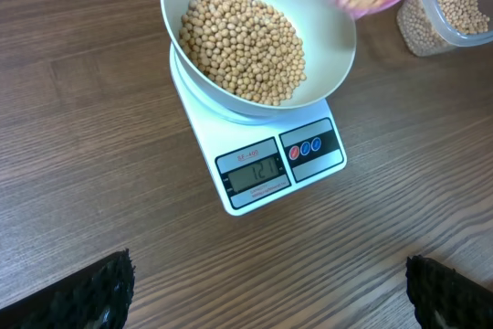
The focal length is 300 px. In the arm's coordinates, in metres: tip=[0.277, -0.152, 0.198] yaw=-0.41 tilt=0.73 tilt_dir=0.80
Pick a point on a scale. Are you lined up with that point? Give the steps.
Scale: at (204, 128)
Going straight down, the gripper lands at: (211, 243)
Offset right in the picture ≈ -0.017 m
Offset up in the picture ≈ 0.108 m
Picture right, in the arm's axes = (cos(yaw), sin(yaw)) = (cos(-0.41), sin(-0.41)) = (0.917, -0.399)
Picture up, in the arm's axes = (-sin(yaw), cos(yaw)) = (0.399, 0.917)
Move = offset right · picture right + offset up · picture up = -0.017 · (0.917, -0.399) + 0.108 · (0.399, 0.917) = (0.028, 0.106) m
Goal = tip + move = (0.277, -0.152) + (0.028, 0.106) = (0.305, -0.046) m
Distance to move = √(0.028² + 0.106²) = 0.110 m
Lined up (within 0.02 m)? 0.110 ≥ 0.02, so no
